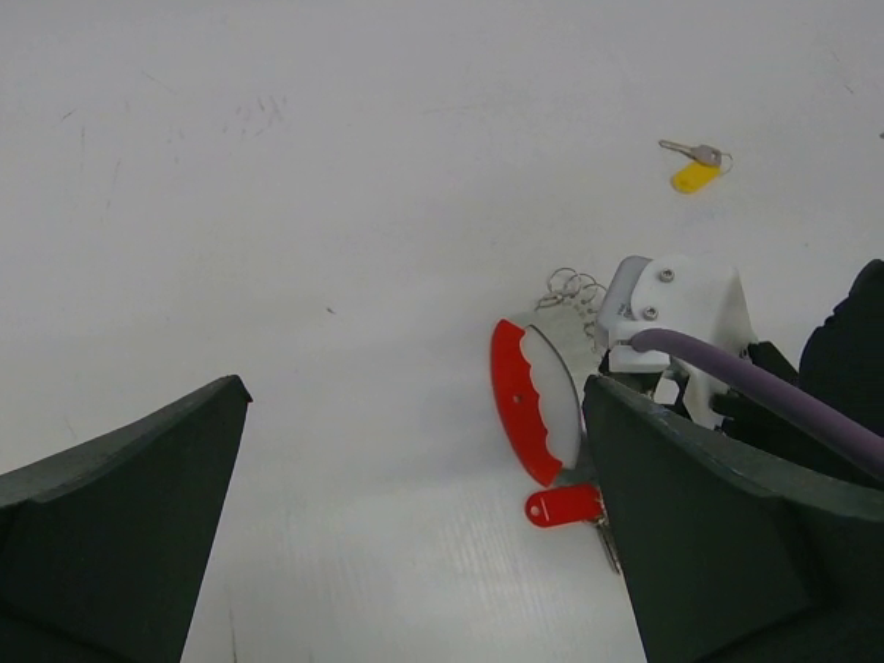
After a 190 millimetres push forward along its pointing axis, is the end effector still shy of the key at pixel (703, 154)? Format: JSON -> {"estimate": true}
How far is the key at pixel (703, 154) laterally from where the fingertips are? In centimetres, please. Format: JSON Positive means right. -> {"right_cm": 24.4}
